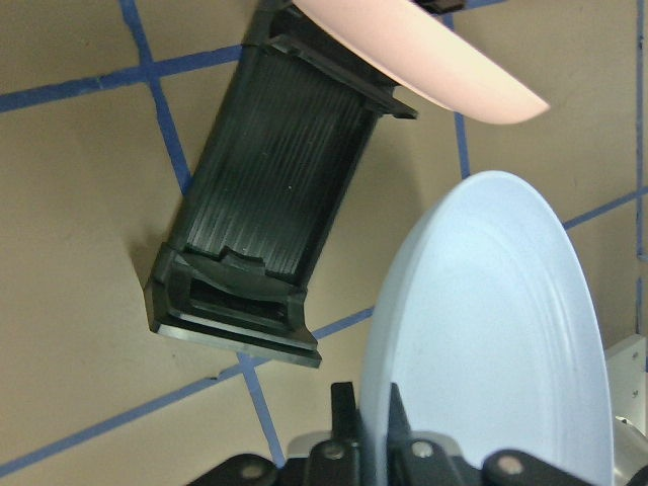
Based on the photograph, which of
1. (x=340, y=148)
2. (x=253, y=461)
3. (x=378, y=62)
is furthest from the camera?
(x=340, y=148)

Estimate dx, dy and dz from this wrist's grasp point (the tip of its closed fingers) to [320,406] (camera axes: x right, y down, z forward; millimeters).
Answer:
(-18, 89, 266)

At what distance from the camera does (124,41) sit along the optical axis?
0.974 ft

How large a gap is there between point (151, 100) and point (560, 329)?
283mm

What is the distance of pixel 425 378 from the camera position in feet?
0.640

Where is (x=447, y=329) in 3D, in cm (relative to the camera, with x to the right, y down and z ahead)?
(5.2, 3.7, 20.3)

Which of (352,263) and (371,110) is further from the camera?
(352,263)

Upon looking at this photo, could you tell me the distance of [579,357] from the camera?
0.246 m

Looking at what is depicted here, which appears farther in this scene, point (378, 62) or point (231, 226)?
point (231, 226)

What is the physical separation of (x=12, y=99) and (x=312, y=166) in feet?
0.645

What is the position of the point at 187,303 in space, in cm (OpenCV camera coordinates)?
(-8.9, 3.7, 29.9)

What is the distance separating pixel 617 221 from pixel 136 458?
0.550 m

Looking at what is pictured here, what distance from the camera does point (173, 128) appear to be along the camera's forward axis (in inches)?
12.64

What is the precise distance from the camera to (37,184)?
29.5 centimetres

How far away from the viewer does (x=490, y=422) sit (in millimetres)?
224

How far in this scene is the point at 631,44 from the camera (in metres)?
0.486

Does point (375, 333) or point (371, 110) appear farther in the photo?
point (371, 110)

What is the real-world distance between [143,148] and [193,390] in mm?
190

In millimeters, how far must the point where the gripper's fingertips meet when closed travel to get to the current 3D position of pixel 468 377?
74

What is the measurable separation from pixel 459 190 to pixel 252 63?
20.5cm

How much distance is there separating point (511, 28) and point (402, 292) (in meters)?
0.370

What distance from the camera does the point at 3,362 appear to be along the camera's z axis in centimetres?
31.2

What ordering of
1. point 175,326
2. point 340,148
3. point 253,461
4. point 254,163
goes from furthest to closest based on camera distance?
point 340,148, point 254,163, point 175,326, point 253,461

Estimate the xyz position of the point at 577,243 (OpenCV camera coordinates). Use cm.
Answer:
(27.8, -0.2, 52.0)

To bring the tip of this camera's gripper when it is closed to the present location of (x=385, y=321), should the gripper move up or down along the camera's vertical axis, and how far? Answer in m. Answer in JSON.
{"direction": "up", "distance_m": 0.034}

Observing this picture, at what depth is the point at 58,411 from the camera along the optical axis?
33.3 centimetres

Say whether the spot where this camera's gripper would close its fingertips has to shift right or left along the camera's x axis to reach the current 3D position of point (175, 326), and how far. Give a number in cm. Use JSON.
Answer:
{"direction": "left", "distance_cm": 10.2}
